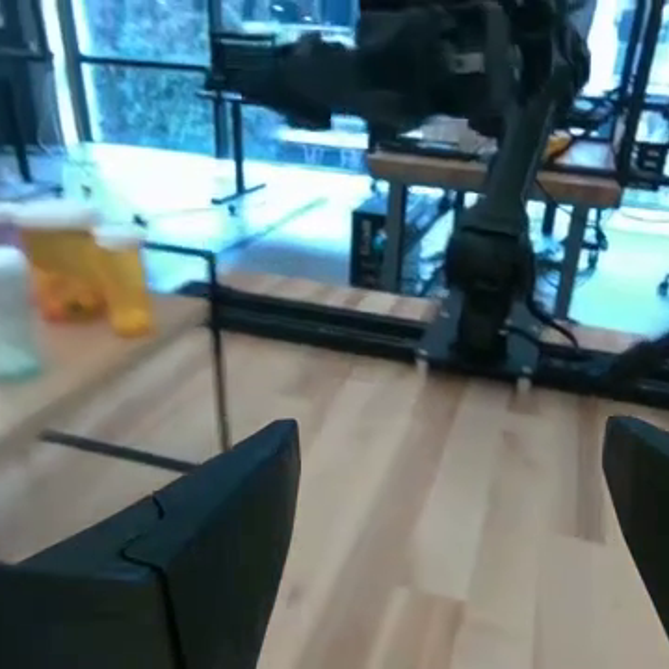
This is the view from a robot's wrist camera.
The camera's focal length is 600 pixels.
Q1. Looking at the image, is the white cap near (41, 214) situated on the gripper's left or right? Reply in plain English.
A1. Easy: left.

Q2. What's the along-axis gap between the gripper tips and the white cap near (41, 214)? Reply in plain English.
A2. 9.7 inches along the approach axis.

